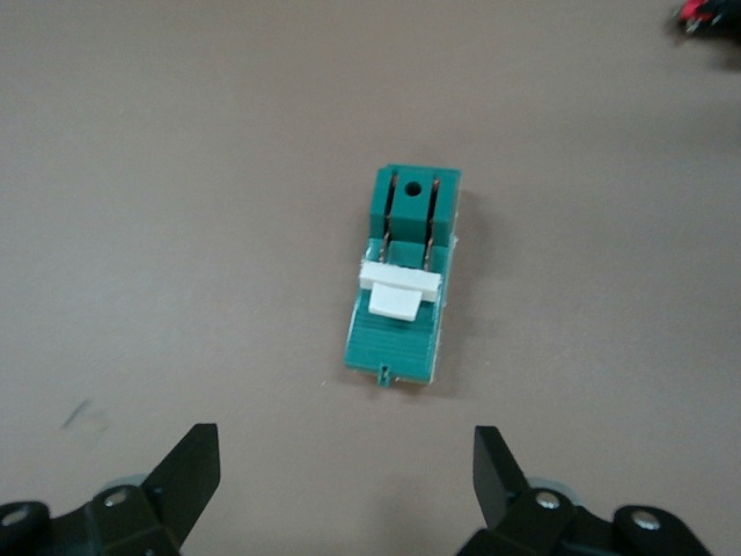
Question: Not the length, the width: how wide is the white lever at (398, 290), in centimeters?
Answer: The breadth of the white lever at (398, 290) is about 2.4 centimeters.

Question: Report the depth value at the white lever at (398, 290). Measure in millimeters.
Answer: Seen from the camera, the white lever at (398, 290) lies at a depth of 213 millimeters.

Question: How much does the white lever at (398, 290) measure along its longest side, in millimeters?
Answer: A ruler laid along the white lever at (398, 290) would read about 37 millimeters.

